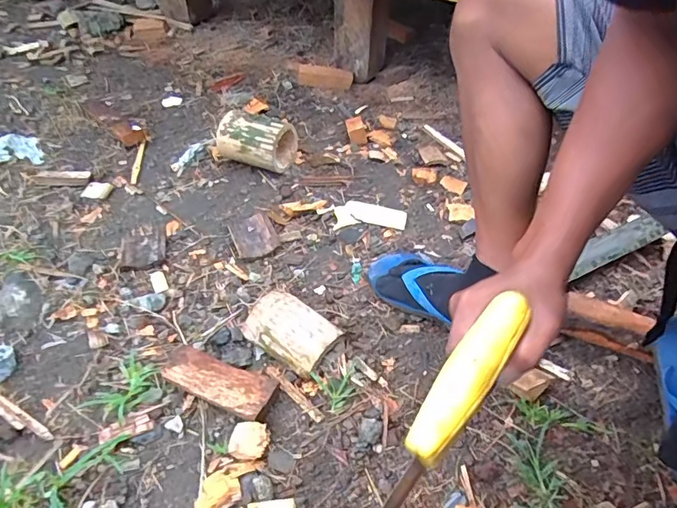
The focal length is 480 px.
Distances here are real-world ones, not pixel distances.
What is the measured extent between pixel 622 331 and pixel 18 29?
183.3cm

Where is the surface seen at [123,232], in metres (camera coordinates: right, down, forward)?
(-0.381, -0.037, 0.851)

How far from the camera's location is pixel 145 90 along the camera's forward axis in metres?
1.23

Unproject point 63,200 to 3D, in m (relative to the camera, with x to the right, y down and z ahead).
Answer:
(-0.522, -0.102, 0.912)

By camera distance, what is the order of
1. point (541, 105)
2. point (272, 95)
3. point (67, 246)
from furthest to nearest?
point (272, 95)
point (67, 246)
point (541, 105)

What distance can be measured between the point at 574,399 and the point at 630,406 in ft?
0.24

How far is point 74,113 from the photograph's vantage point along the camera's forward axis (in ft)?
3.77

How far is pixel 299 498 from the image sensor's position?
0.55 meters

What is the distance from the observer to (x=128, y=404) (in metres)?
0.61

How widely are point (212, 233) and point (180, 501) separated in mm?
440

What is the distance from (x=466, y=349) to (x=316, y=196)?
618 mm

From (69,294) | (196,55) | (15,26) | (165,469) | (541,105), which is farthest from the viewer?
(15,26)

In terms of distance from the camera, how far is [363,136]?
104.1 cm

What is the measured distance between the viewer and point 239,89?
3.961 feet

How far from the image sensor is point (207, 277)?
0.77 meters

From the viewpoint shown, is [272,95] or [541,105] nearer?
[541,105]

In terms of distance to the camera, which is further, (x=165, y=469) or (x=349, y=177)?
(x=349, y=177)

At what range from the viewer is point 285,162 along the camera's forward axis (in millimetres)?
967

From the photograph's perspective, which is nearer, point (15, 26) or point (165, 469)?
point (165, 469)

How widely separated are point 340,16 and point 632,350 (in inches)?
37.27

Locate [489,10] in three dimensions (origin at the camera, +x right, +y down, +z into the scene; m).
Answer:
(0.159, -0.255, 0.503)

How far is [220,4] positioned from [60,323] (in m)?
1.38

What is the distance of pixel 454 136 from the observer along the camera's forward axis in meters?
1.09
